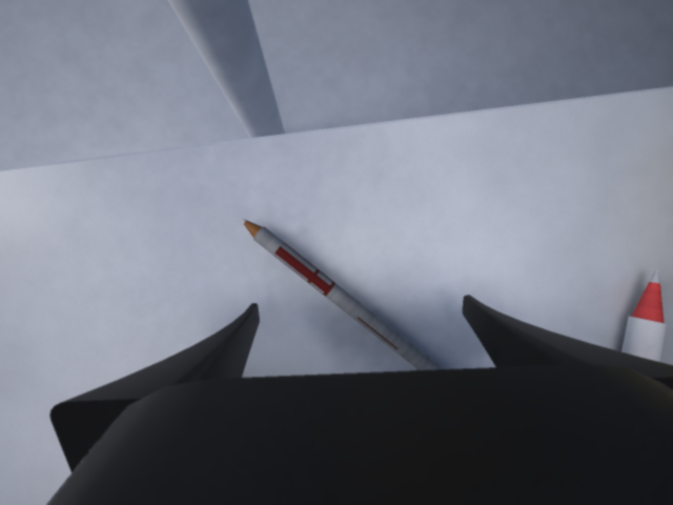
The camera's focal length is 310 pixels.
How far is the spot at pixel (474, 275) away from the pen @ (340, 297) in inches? 2.8
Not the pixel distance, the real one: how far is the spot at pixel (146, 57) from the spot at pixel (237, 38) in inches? 28.2
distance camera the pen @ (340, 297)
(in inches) 5.8
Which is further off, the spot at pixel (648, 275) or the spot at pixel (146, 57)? spot at pixel (146, 57)
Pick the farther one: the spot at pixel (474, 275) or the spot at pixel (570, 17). spot at pixel (570, 17)
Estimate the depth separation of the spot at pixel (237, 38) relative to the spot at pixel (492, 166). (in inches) 9.7
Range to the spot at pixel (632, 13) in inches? 39.2
